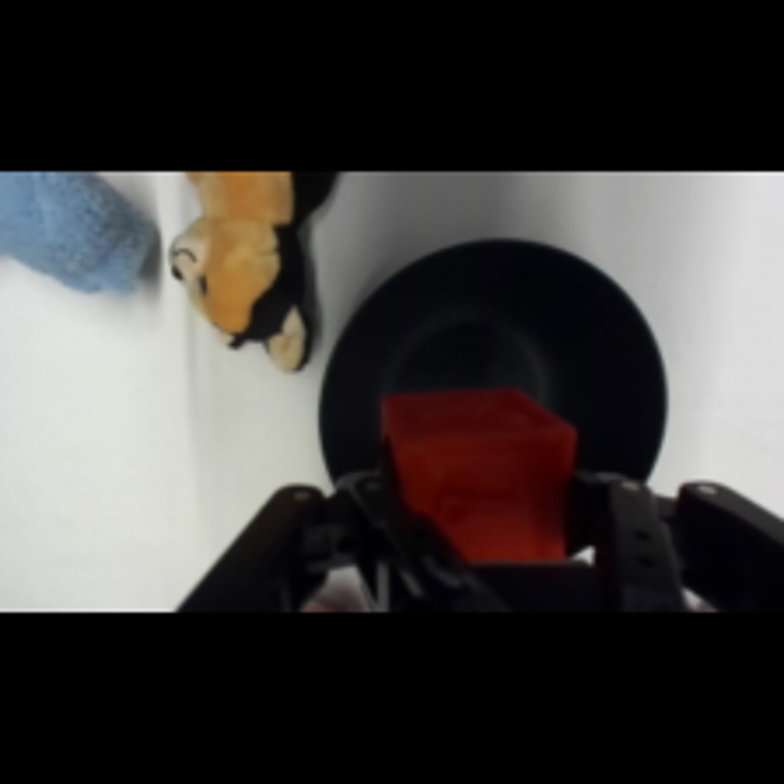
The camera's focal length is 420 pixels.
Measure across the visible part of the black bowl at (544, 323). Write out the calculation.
True size ≈ 16.2 cm
Edge pixels: (334, 360), (659, 360)
Apparent size = 659 - 334 = 325 px
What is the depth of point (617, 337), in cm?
22.0
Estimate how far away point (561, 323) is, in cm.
24.2
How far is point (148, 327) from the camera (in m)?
0.265
